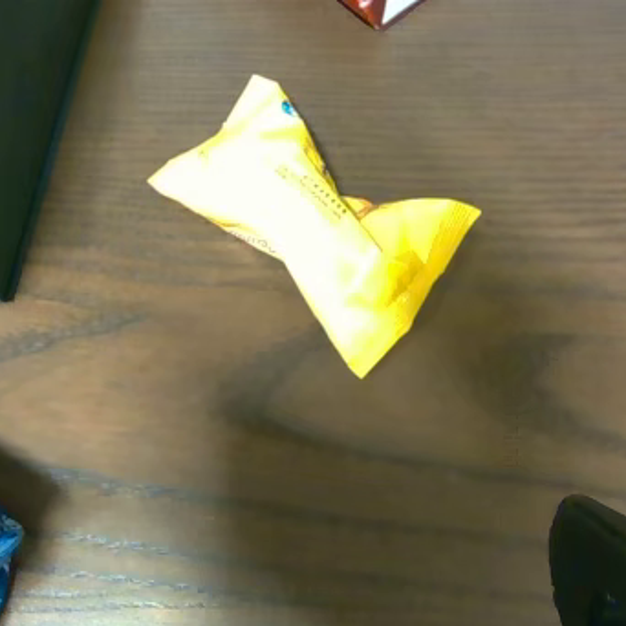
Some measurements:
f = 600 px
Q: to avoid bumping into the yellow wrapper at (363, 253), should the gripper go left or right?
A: Left.
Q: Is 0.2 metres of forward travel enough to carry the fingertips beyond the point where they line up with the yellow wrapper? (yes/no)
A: Yes.
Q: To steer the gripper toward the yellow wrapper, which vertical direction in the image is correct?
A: Up.
